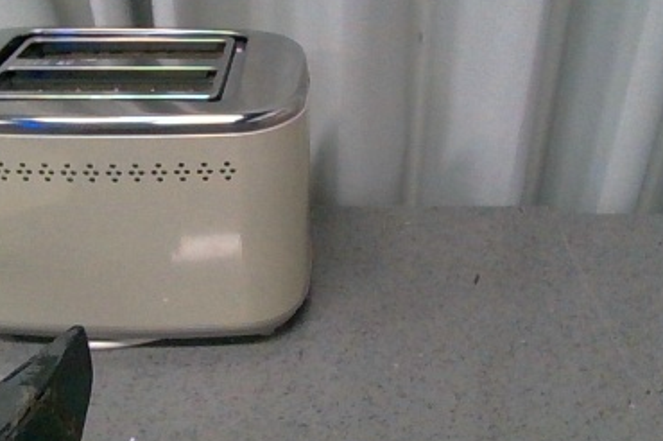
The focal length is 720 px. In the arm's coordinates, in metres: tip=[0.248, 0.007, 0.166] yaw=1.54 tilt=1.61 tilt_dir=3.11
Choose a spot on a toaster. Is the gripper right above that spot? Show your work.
Toaster: at (117, 172)
Where the gripper would land: below the picture
Gap right in the picture ~ -0.128 m
Gap up in the picture ~ 0.295 m
Picture right, in the arm's axes = (cos(yaw), sin(yaw)) = (cos(1.54), sin(1.54)) = (0.031, 1.000)
Picture up, in the arm's axes = (-sin(yaw), cos(yaw)) = (-1.000, 0.031)
Move = gap right * picture right + gap up * picture up = -0.128 * (0.031, 1.000) + 0.295 * (-1.000, 0.031) = (-0.299, -0.119) m
Target = tip + move = (0.248, 0.007) + (-0.299, -0.119) = (-0.051, -0.112) m
Length of the move = sqrt((-0.299)**2 + (-0.119)**2) = 0.322 m
Lined up (within 0.02 m)? 0.322 >= 0.02, so no
